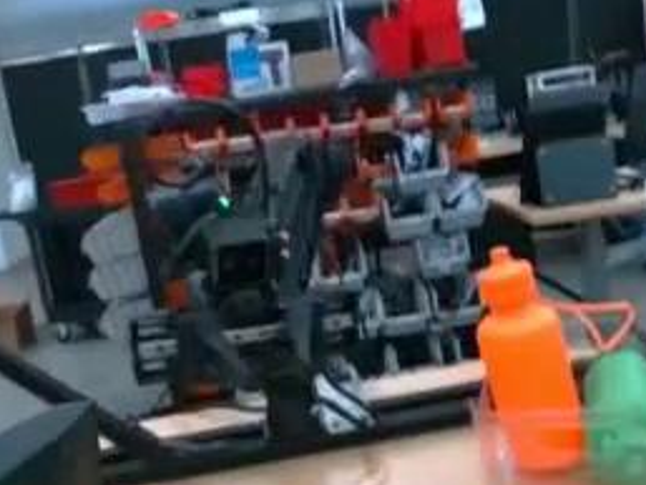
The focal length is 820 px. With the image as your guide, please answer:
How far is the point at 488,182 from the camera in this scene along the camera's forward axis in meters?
3.05

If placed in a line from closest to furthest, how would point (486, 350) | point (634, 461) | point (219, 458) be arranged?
point (634, 461) < point (486, 350) < point (219, 458)

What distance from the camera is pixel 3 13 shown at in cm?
542.5

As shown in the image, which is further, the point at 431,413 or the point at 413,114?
the point at 413,114

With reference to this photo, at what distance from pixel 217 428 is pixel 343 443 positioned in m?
0.15

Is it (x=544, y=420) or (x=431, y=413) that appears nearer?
(x=544, y=420)

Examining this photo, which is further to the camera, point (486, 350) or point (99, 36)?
point (99, 36)

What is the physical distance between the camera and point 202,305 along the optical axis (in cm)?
63.3

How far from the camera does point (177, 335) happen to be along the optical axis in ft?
2.00

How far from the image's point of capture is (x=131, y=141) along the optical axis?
9.123 feet

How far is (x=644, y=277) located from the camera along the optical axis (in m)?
3.75

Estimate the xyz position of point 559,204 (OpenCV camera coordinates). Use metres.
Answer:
(0.714, -0.111, 2.473)

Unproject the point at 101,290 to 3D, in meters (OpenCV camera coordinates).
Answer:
(-0.946, 0.208, 3.474)

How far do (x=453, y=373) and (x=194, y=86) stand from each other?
2.08 metres

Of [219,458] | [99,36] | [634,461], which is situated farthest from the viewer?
[99,36]

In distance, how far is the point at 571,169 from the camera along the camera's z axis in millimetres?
2481

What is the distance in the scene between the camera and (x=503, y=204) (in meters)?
2.56

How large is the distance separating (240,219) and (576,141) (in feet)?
6.66

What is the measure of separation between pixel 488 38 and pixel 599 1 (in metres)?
0.68

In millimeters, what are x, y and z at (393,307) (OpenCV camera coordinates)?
(219, 207, 2532)

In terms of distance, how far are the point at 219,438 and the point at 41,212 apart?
3357mm

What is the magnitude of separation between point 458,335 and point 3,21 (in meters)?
4.25

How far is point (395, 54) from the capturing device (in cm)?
241.8
